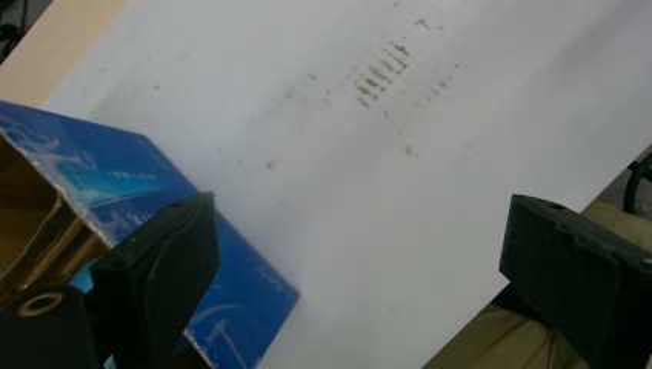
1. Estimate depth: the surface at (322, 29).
35.0cm or so.
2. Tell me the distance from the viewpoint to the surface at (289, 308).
It's roughly 31.0cm from the lens.
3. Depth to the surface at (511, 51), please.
Roughly 33.1cm from the viewpoint.
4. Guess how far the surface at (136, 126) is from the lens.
It's 36.9cm away.
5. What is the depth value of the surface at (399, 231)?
That's 34.1cm.
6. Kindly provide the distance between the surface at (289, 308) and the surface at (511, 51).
It comes to 33.1cm.
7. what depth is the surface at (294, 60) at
The depth is 35.2cm.
